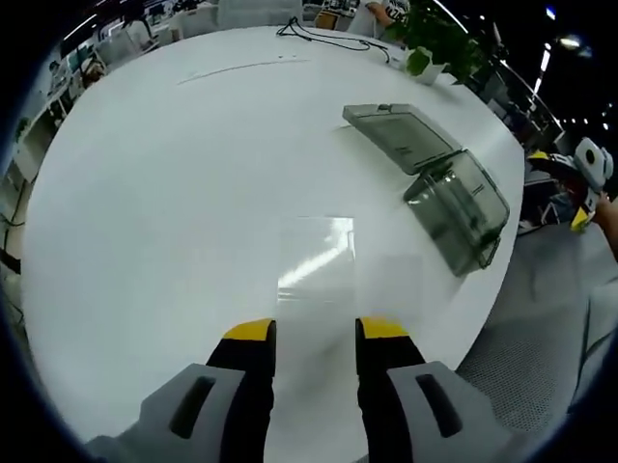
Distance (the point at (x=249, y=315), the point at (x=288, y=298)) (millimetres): 32
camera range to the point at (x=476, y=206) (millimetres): 241
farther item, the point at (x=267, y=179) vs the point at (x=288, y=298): point at (x=267, y=179)
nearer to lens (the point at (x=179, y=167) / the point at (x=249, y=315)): point at (x=249, y=315)
